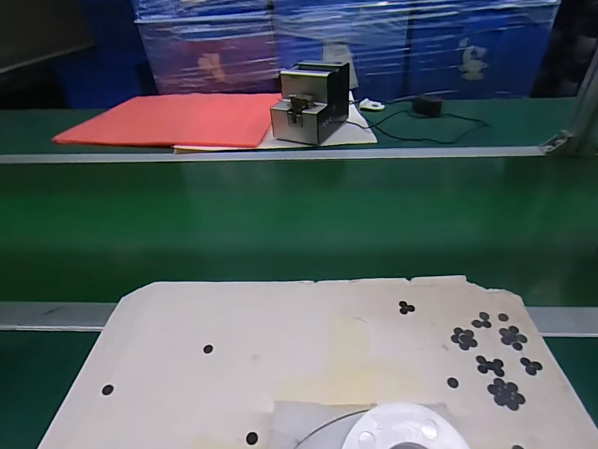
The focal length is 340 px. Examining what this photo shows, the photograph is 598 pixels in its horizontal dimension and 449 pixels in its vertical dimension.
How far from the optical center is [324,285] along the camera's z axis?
1.426 feet

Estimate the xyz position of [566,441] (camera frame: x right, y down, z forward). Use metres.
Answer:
(0.229, 0.186, 0.289)

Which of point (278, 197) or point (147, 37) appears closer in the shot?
point (147, 37)

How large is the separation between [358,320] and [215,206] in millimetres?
1049

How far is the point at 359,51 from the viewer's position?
1068 millimetres

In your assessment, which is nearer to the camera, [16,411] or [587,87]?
[16,411]

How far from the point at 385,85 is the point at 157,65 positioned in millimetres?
751

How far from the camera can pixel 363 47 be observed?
1.062 meters

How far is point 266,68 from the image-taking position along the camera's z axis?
1.082 meters

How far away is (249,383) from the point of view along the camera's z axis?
1.145 feet

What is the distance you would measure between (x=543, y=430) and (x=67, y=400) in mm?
449

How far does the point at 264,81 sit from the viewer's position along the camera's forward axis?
111.6cm

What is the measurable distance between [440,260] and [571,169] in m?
0.477

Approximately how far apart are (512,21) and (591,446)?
1128mm

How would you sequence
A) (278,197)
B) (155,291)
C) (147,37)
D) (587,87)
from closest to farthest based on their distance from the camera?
(155,291) → (587,87) → (147,37) → (278,197)

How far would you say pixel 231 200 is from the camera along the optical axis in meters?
1.353

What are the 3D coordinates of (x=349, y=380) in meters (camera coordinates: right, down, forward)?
(0.052, 0.158, 0.348)

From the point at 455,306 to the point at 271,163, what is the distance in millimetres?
995

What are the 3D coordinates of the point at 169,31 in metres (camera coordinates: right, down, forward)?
(-0.400, -0.599, 1.064)

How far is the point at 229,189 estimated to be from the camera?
4.408 ft

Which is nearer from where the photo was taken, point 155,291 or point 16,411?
point 16,411

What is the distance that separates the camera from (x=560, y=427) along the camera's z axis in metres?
0.298

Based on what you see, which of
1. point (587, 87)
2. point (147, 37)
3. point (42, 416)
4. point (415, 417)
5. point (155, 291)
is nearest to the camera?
point (415, 417)
